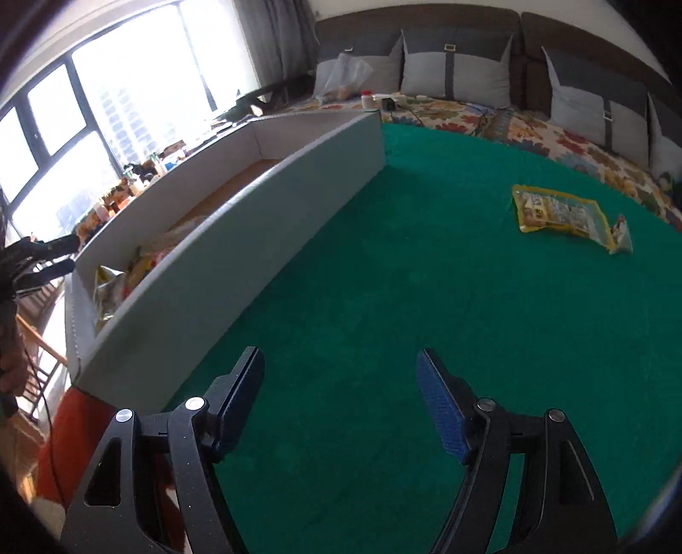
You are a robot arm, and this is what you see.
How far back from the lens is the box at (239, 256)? ~23.2 cm
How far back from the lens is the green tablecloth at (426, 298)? ~22.3 cm
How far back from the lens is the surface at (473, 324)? ~19.5 cm
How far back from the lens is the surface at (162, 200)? ~39.3 cm
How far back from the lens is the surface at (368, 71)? ~102.3 cm
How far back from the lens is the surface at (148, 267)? ~34.2 cm
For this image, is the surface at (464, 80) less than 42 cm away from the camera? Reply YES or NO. NO
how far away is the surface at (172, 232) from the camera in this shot ~39.7 cm
